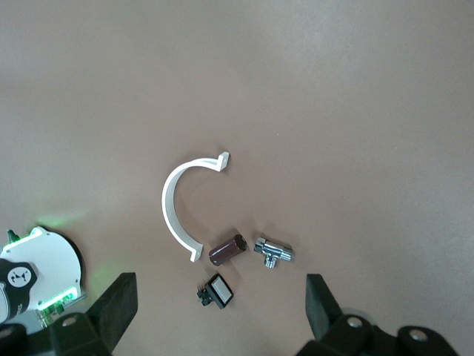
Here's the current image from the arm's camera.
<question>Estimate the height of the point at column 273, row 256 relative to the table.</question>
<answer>0.016 meters</answer>
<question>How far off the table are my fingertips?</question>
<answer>0.281 meters</answer>
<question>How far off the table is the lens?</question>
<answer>0.412 meters</answer>
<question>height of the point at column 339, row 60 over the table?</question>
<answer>0.000 meters</answer>
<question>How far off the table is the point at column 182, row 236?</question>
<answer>0.016 meters</answer>
